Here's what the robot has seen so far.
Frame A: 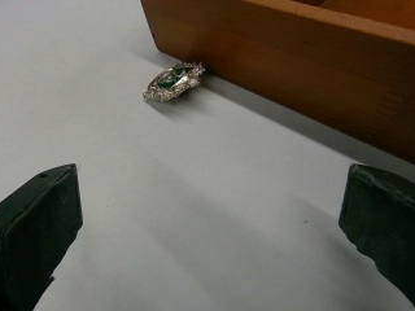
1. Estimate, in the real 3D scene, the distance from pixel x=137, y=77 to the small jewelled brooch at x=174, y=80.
From pixel x=137, y=77 to the small jewelled brooch at x=174, y=80 it is 0.038 meters.
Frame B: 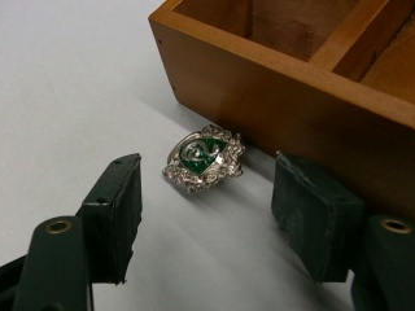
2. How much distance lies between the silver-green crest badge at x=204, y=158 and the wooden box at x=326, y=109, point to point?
The direct distance between the silver-green crest badge at x=204, y=158 and the wooden box at x=326, y=109 works out to 0.051 meters.
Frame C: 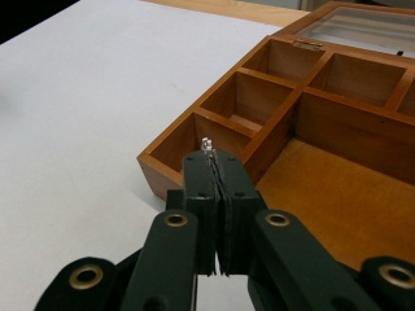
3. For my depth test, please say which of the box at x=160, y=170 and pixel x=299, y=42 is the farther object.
Between the box at x=160, y=170 and pixel x=299, y=42, the more distant from the lens is pixel x=299, y=42.
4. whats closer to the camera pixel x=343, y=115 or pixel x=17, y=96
Of pixel x=343, y=115 and pixel x=17, y=96, the one in front from the camera's view is pixel x=343, y=115.
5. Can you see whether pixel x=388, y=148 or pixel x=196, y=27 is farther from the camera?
In terms of distance to the camera, between pixel x=388, y=148 and pixel x=196, y=27 the larger belongs to pixel x=196, y=27.
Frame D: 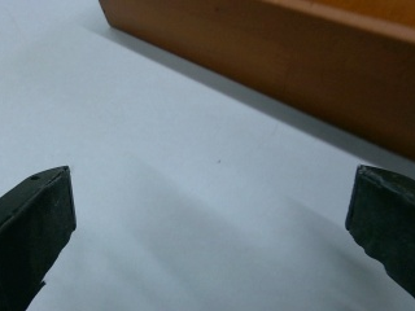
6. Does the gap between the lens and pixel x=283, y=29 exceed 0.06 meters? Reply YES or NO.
YES
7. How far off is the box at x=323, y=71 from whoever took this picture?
Relative to the camera, the box at x=323, y=71 sits at a depth of 0.121 meters.
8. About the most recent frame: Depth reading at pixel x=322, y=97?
The z-distance from the camera to pixel x=322, y=97 is 0.131 meters.
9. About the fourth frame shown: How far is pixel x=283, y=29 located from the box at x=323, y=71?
The real-world distance between pixel x=283, y=29 and the box at x=323, y=71 is approximately 0.024 meters.
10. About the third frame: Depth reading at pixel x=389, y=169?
Pixel x=389, y=169 sits 0.230 meters from the camera.
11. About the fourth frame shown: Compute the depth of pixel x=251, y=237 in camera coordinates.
From the lens, pixel x=251, y=237 is about 0.115 meters away.
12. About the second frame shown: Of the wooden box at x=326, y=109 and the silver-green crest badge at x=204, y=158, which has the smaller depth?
Of the silver-green crest badge at x=204, y=158 and the wooden box at x=326, y=109, the one nearer the lens is the wooden box.
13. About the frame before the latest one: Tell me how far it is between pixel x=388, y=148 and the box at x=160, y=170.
Pixel x=388, y=148 and the box at x=160, y=170 sit about 0.169 meters from each other.
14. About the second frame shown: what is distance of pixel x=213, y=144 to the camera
The estimated depth of pixel x=213, y=144 from the camera is 0.121 meters.
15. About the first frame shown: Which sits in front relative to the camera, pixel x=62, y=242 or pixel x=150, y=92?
In the depth comparison of pixel x=62, y=242 and pixel x=150, y=92, the closer one is pixel x=62, y=242.
